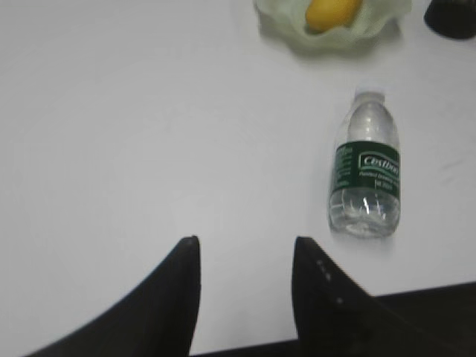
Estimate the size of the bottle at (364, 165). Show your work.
Actual span ≈ 15.3 cm
Endpoints: (364, 88), (364, 236)
Apparent span = 236 − 88 = 148 px
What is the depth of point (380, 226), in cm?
31.3
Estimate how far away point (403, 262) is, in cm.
34.1
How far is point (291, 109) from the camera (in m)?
0.43
